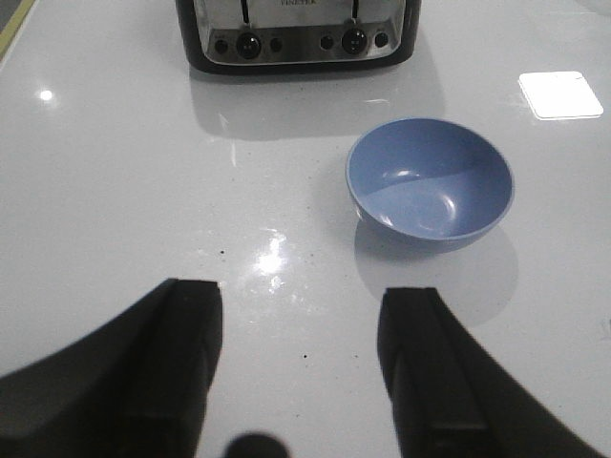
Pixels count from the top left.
I need to know: is the point at column 432, row 422 nearer the camera than the point at column 283, row 213 is? Reply YES or NO.
=> YES
what is distance of the point at column 380, row 340 to the camera
=> 110 mm
i need the depth for the point at column 125, row 94
=> 542 mm
